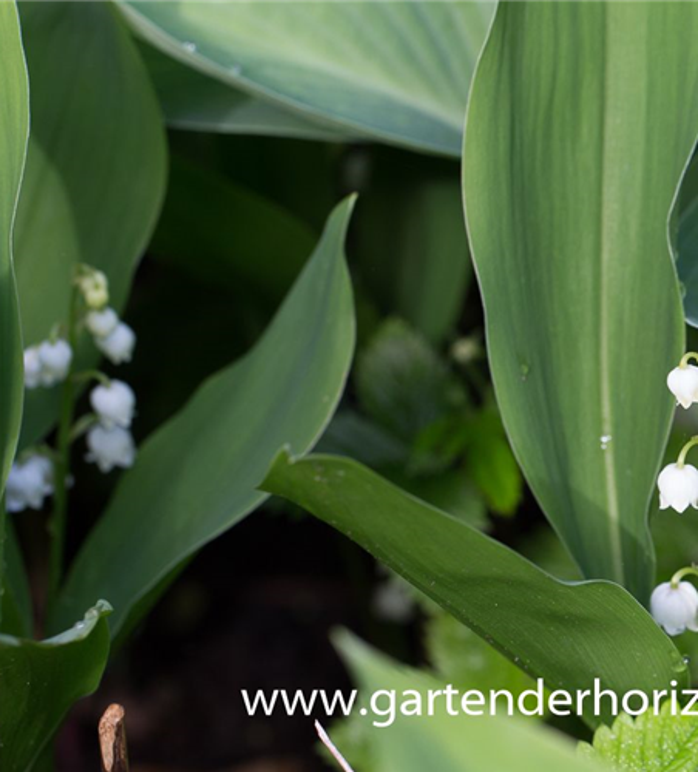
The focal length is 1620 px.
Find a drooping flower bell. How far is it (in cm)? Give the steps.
Pixel: (28, 484)
Edges: (11, 511), (45, 456)
Size in the image = sqrt((45 - 11)**2 + (511 - 456)**2) = 65 px
Actual size ~ 1.0 cm
Distance = focal length * actual size / size in the image = 1620 * 1.0 / 65 = 24.9 cm
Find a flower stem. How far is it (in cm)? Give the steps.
Pixel: (62, 463)
Edges: (50, 609), (74, 287)
Size in the image = sqrt((74 - 50)**2 + (609 - 287)**2) = 323 px
Actual size ~ 5.1 cm
Distance = focal length * actual size / size in the image = 1620 * 5.1 / 323 = 25.6 cm
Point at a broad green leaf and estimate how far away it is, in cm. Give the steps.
Pixel: (224, 440)
Edges: (54, 626), (351, 199)
Size in the image = sqrt((351 - 54)**2 + (626 - 199)**2) = 520 px
Actual size ~ 7.9 cm
Distance = focal length * actual size / size in the image = 1620 * 7.9 / 520 = 24.6 cm
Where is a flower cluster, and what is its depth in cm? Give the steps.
Pixel: (102, 396)
Edges: (40, 507), (105, 278)
Size in the image = sqrt((105 - 40)**2 + (507 - 278)**2) = 238 px
Actual size ~ 3.7 cm
Distance = focal length * actual size / size in the image = 1620 * 3.7 / 238 = 25.2 cm
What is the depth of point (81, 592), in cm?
25.7
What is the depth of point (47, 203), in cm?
26.1
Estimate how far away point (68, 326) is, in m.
0.256
